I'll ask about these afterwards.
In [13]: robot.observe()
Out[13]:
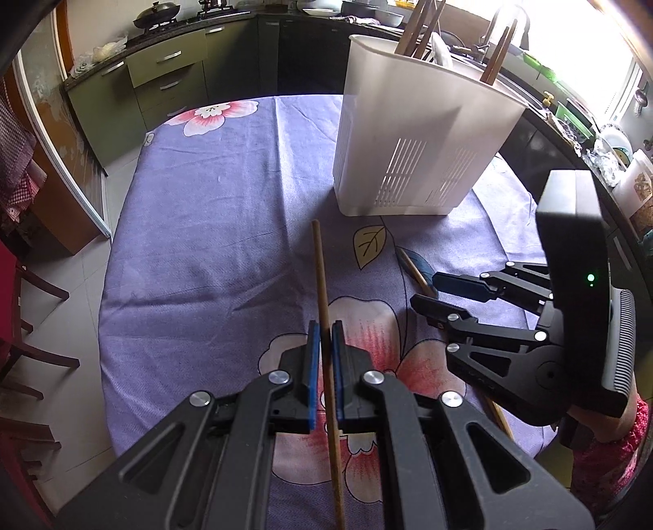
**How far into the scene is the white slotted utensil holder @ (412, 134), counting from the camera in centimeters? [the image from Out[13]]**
15.3cm

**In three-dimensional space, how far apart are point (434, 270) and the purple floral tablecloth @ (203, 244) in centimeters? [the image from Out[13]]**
21.6cm

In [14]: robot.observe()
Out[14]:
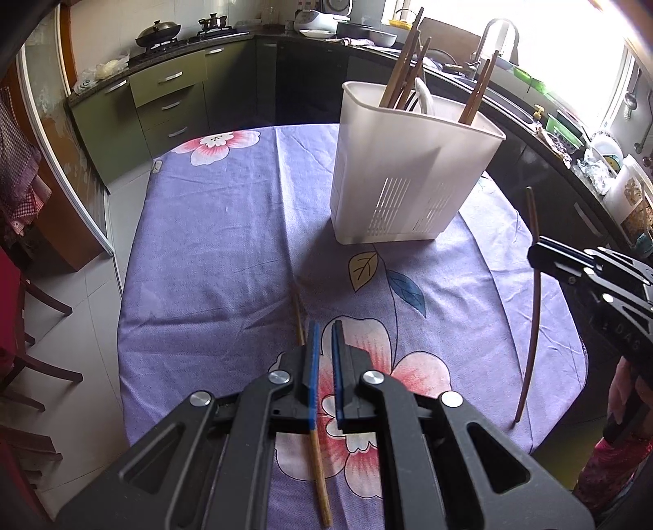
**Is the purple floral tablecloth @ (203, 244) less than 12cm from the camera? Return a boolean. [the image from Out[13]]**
False

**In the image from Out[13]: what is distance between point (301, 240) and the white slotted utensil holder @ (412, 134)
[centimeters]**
12.9cm

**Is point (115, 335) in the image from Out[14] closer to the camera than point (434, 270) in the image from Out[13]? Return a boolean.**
False

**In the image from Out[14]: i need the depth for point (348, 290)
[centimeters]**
24.5cm

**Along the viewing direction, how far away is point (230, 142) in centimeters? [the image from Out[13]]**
28.4cm

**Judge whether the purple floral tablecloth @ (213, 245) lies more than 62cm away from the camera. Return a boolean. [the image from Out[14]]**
False

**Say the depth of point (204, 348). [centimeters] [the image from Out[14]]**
19.9cm

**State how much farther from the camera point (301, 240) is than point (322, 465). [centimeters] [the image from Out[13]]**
8.4cm

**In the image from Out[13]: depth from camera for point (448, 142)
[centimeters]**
15.9cm

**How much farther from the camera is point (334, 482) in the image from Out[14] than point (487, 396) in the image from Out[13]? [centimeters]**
4.9cm

